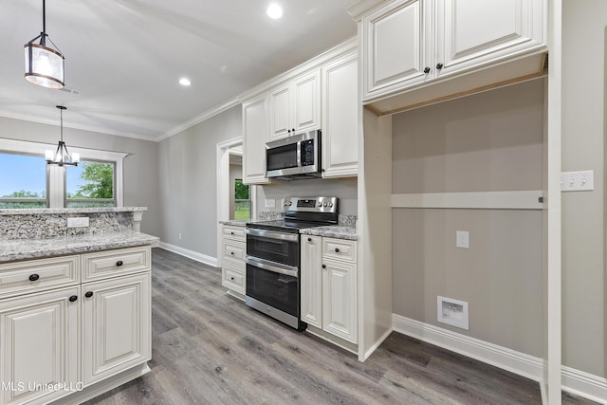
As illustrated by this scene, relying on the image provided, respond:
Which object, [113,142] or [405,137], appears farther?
[113,142]

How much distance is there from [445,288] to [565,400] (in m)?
0.83

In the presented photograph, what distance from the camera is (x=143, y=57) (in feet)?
9.55

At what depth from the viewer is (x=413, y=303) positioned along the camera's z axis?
7.38ft

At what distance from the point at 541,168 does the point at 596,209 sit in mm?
350

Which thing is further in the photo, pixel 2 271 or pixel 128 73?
pixel 128 73

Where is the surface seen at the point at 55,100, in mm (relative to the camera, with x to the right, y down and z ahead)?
(-3951, -1632, 4137)

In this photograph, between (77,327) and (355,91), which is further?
(355,91)

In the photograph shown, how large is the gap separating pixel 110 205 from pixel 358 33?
20.8ft

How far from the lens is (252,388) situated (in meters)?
1.66

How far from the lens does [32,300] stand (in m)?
1.32

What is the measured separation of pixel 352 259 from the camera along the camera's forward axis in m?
1.97

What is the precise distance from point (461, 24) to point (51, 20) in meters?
3.27

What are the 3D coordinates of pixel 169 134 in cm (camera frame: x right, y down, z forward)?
(-309, -157, 598)

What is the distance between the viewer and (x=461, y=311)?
6.58ft

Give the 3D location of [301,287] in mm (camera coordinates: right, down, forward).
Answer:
(-21, 759, 2309)

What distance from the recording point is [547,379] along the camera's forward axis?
1.38 meters

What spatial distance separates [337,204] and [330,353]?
1350 millimetres

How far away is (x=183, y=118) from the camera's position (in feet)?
16.6

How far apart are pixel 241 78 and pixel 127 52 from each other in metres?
1.24

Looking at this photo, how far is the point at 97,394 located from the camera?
5.19ft

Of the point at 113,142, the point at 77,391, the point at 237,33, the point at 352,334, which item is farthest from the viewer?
the point at 113,142

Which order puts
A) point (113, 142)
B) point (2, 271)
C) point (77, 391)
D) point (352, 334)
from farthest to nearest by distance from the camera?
point (113, 142) → point (352, 334) → point (77, 391) → point (2, 271)
